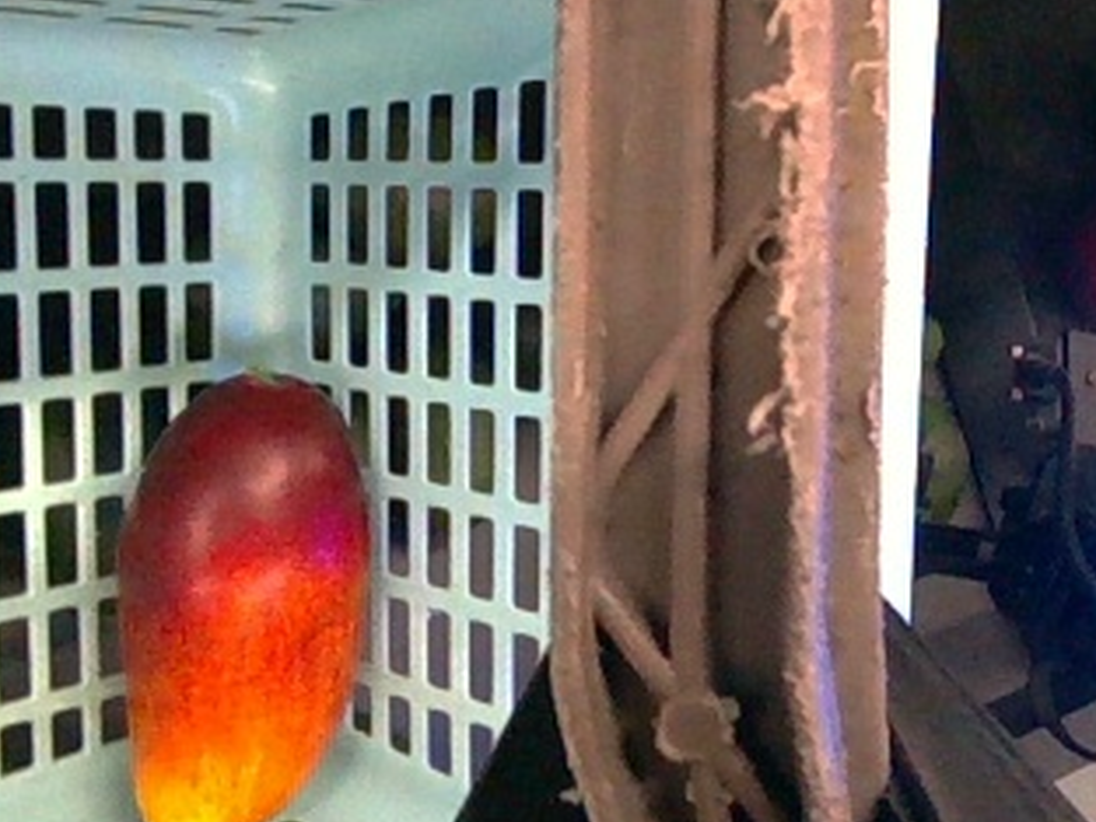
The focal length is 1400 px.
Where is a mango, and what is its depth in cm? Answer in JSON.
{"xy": [246, 585], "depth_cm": 33.0}
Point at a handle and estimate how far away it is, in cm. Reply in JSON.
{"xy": [726, 166], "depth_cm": 7.3}
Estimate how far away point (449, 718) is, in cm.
35.2
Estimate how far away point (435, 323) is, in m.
0.346
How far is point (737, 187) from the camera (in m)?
0.072
